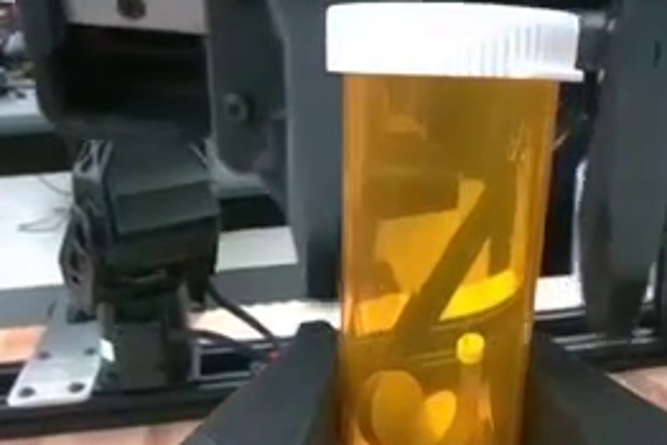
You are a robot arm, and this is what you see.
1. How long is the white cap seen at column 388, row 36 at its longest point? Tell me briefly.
2.5 cm.
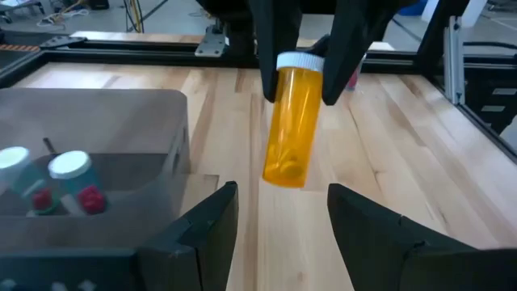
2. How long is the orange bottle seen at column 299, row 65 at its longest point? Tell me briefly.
6.1 cm.
